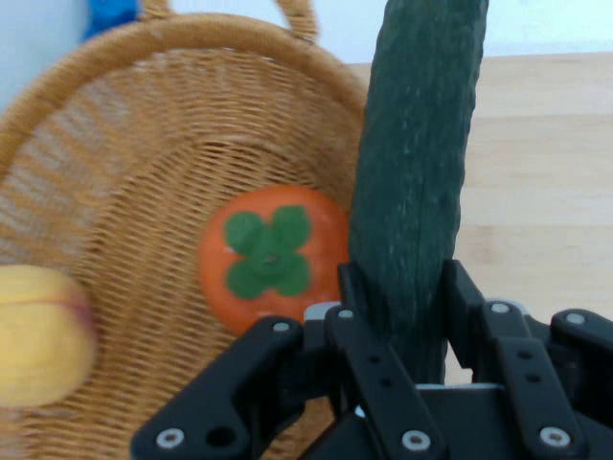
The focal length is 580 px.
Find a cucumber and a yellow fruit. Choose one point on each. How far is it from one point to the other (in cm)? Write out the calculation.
Cucumber: at (417, 183), depth ~ 18.0 cm
Yellow fruit: at (38, 335), depth ~ 29.8 cm
Offset across the image ~ 18.4 cm
Depth offset = 29.8 - 18.0 = 11.8 cm
Straight-line distance = sqrt(offset across the image**2 + depth offset**2) = sqrt(18.4**2 + 11.8**2) = 21.9 cm
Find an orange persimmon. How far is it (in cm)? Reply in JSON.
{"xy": [272, 254], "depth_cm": 28.1}
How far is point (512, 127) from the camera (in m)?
0.359
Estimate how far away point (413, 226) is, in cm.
17.9
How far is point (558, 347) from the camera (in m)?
0.144
